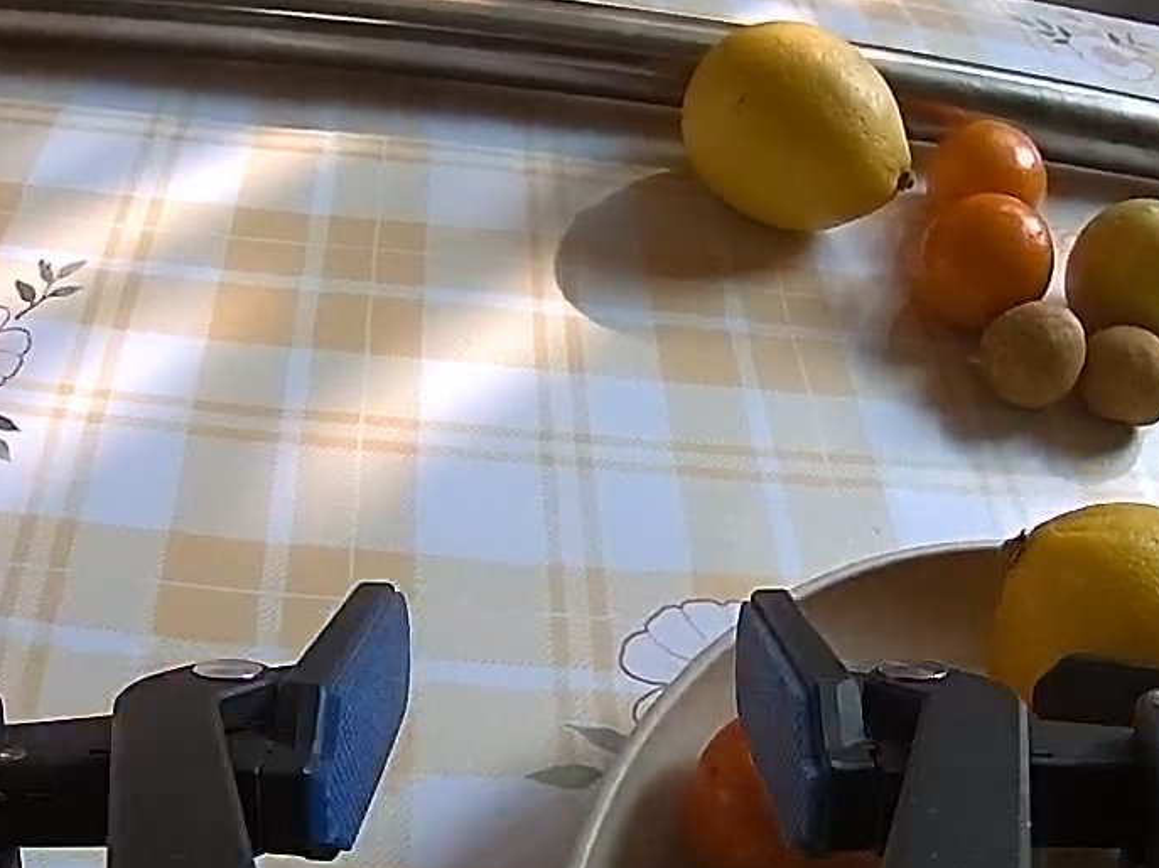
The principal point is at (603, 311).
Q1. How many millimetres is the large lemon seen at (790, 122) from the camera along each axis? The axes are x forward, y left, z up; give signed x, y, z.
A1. [319, -58, 50]

